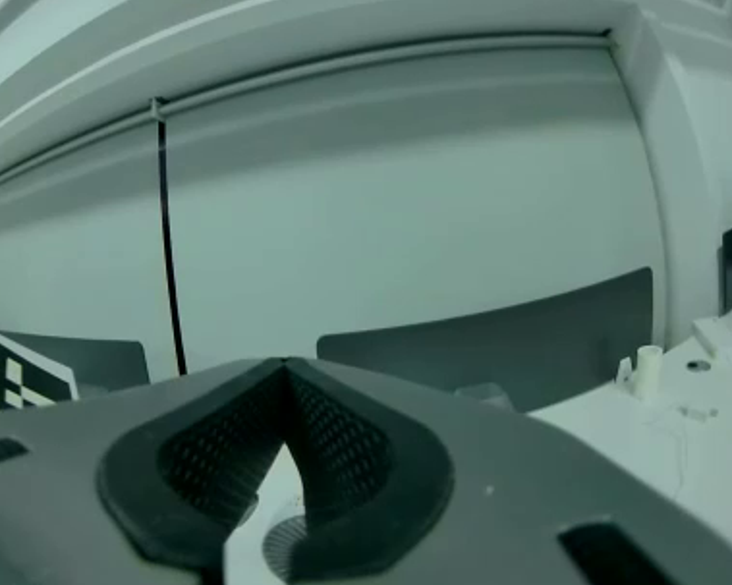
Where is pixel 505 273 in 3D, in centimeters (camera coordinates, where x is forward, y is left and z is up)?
(83.1, -39.5, 4.2)

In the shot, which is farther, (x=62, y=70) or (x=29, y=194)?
(x=29, y=194)

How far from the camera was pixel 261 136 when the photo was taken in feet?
2.482

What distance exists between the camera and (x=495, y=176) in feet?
2.610

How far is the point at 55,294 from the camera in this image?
0.801 meters

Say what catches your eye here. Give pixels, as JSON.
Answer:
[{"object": "fan", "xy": [290, 547]}]

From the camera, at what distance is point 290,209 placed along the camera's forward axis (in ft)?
2.592

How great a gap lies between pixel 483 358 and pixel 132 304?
1.050 meters

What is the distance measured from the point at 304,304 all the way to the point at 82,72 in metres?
1.149

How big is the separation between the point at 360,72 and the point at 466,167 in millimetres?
435

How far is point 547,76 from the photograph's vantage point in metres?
0.759

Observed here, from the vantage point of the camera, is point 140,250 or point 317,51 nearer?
point 317,51

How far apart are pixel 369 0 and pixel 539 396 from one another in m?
1.011

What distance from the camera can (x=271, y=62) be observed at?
2.239 feet

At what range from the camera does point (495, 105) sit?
0.768 m

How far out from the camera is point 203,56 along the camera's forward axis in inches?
22.18

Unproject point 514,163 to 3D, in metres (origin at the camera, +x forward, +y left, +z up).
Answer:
(0.792, -0.454, 0.353)
